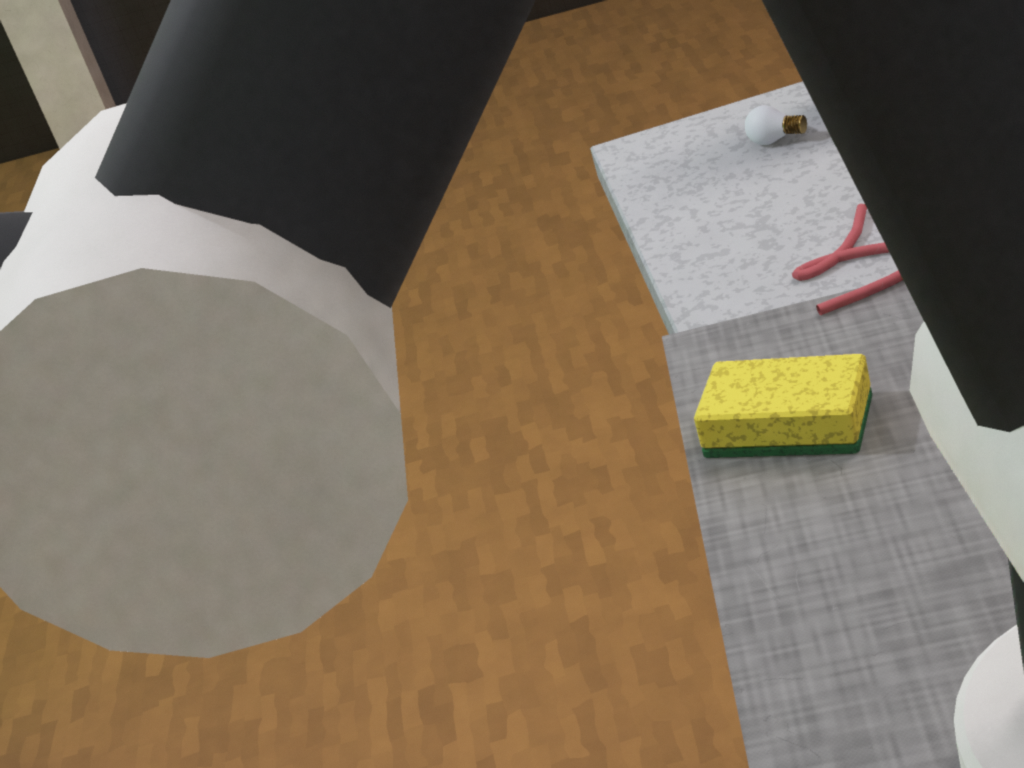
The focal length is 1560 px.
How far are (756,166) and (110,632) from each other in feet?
2.775

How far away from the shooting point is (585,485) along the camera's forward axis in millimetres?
2143

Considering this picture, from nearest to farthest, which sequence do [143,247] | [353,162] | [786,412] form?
[143,247], [353,162], [786,412]

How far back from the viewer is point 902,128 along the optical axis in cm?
42.3

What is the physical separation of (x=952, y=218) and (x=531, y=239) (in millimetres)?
2402

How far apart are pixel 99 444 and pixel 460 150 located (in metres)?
0.111

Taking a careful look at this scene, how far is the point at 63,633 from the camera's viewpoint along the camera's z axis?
7.170ft

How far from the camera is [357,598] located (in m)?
2.069

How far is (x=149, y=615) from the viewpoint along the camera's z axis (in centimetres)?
36.6

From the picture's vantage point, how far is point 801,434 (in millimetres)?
822

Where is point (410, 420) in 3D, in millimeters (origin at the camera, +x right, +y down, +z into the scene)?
(-157, 56, 2413)

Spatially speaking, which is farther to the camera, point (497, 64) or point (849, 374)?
point (849, 374)

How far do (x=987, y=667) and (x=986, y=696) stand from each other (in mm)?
16

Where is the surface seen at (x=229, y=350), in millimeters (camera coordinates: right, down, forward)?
(-60, -7, 333)

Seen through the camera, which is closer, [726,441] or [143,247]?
[143,247]

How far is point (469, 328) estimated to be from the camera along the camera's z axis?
260.9cm

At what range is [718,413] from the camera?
83.5 cm
